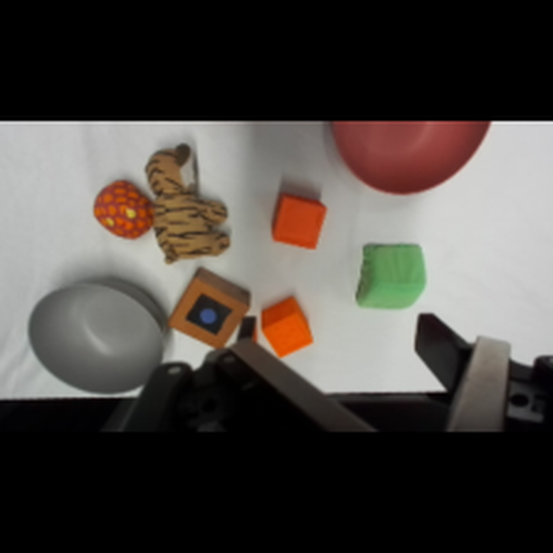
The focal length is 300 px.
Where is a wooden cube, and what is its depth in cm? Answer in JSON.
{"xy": [208, 309], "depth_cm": 42.1}
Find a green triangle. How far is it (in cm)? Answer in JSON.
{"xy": [393, 275], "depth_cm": 40.7}
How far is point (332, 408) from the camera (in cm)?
7.5
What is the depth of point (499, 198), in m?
0.42
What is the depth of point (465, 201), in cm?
41.6
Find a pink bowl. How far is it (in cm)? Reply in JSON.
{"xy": [408, 154], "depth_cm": 38.1}
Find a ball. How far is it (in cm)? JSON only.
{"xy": [122, 208], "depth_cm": 34.7}
